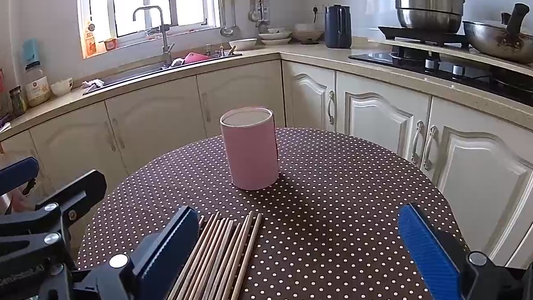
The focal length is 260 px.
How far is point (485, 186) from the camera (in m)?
0.552
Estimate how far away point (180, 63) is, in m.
1.195
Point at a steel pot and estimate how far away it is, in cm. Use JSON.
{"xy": [499, 40], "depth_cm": 53.5}
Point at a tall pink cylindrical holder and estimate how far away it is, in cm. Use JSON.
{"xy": [249, 131], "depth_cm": 36.0}
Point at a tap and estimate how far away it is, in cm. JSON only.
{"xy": [147, 7], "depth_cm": 111.9}
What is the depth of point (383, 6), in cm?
131.5
